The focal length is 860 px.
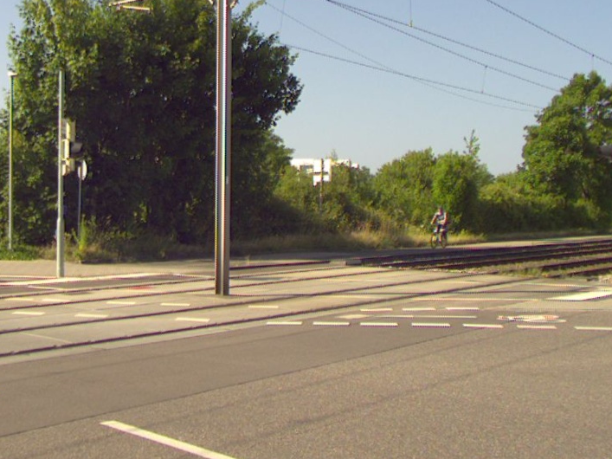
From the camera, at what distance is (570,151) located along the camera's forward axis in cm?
6291

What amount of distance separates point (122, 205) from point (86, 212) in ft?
4.66

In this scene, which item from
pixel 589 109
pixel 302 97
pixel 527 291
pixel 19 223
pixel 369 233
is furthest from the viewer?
pixel 589 109

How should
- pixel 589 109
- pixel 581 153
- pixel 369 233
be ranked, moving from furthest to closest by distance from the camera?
pixel 589 109
pixel 581 153
pixel 369 233

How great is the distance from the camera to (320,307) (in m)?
14.7

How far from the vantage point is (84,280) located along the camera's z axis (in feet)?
59.1

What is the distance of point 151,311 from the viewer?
13.4m

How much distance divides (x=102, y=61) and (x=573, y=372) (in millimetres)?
22317

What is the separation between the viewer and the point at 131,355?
30.3 feet

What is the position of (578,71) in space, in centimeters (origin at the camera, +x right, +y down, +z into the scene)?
(1979, -1144, 7002)

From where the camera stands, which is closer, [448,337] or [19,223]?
[448,337]

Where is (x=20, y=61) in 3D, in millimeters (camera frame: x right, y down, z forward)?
(-9046, -5215, 26263)

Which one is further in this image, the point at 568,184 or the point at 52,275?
the point at 568,184

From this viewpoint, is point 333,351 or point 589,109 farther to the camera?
point 589,109

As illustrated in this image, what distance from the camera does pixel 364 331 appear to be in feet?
37.7

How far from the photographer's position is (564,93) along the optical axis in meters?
71.1

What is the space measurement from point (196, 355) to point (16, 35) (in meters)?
19.7

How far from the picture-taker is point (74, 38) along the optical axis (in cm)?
2602

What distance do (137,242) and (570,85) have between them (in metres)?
51.4

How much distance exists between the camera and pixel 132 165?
28.2 meters

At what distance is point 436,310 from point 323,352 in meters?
4.71

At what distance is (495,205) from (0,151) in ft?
116

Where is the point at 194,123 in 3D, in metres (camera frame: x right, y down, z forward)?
(-3.90, -3.56, 29.93)
